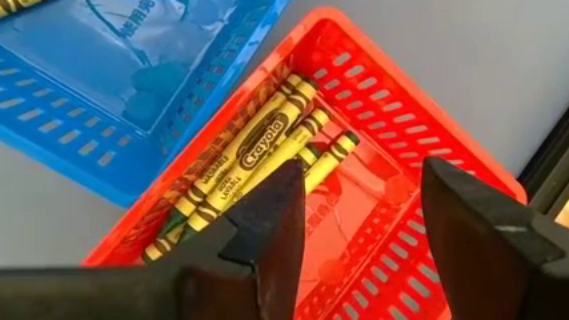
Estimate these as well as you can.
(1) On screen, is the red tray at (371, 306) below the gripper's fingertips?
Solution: Yes.
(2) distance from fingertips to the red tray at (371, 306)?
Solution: ~107 millimetres.
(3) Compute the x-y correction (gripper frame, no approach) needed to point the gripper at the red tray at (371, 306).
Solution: 12 millimetres right; 92 millimetres down.
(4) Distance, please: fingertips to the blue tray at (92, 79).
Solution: ~133 millimetres.
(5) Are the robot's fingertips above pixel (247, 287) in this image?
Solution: Yes.
